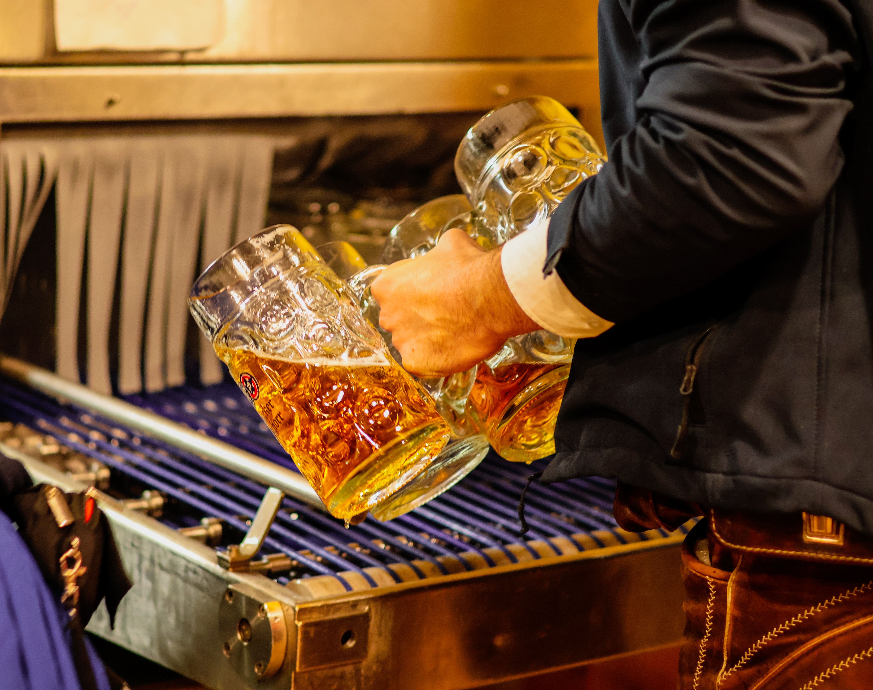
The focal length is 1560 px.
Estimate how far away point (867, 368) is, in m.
0.979
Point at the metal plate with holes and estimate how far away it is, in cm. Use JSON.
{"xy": [252, 633], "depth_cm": 118.4}
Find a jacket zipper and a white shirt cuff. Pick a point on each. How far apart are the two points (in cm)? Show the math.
Jacket zipper: pixel (687, 391), depth: about 99.4 cm
White shirt cuff: pixel (545, 288), depth: about 100.3 cm
Gap across the image: about 11.1 cm
Depth gap = 100.3 - 99.4 = 0.9 cm
Distance = sqrt(gap across the image^2 + depth gap^2) = sqrt(11.1^2 + 0.9^2) = 11.1 cm
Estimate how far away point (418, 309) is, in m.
1.073
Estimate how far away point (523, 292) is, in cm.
101.5
